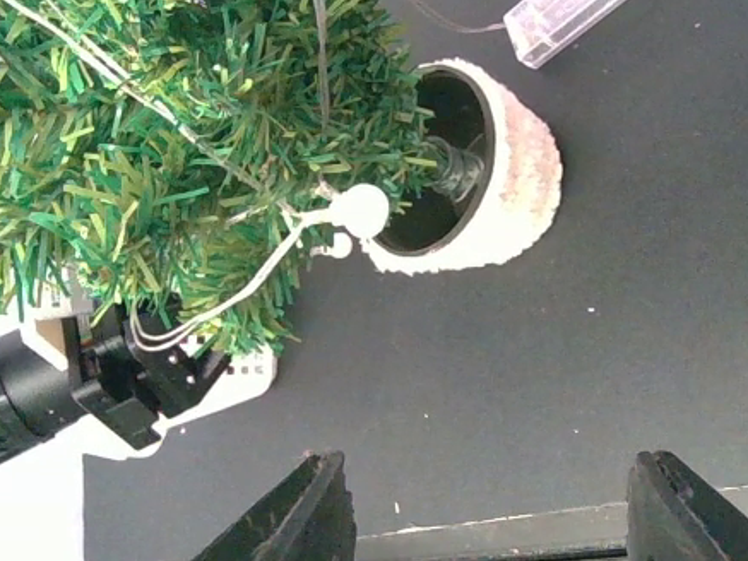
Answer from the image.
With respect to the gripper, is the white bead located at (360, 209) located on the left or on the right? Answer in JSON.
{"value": "left"}

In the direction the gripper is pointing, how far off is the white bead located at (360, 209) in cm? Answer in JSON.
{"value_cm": 12.4}

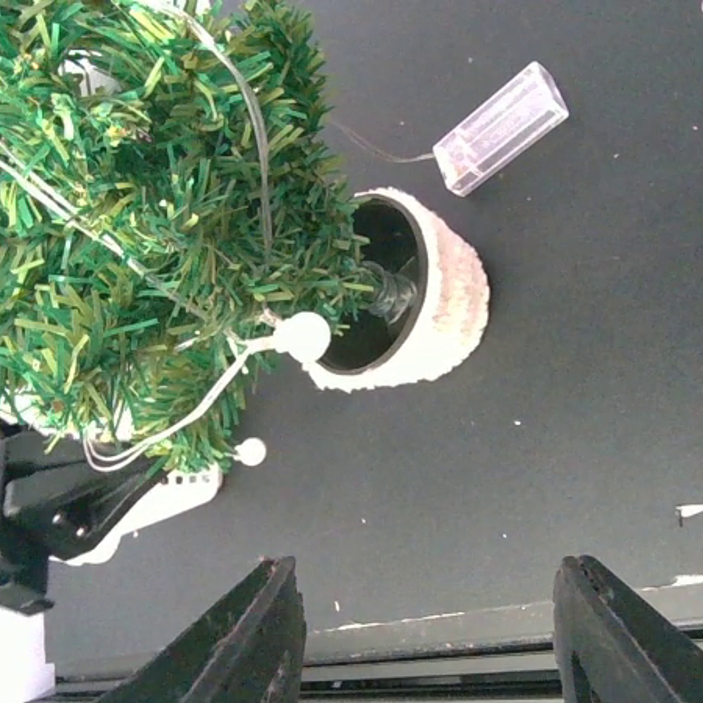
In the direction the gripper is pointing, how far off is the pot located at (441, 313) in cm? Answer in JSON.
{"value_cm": 21.3}

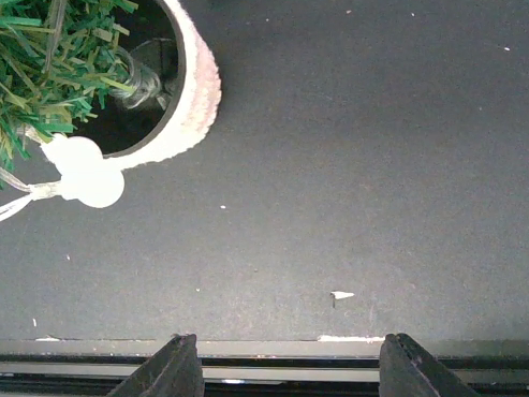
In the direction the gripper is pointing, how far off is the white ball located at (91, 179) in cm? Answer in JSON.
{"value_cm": 4.9}

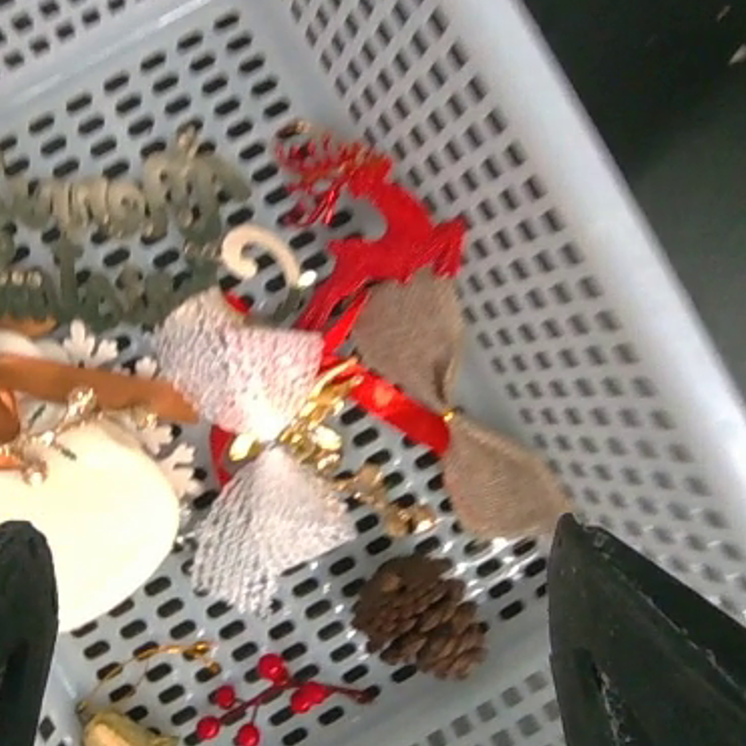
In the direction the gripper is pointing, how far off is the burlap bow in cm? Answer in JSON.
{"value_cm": 15.8}

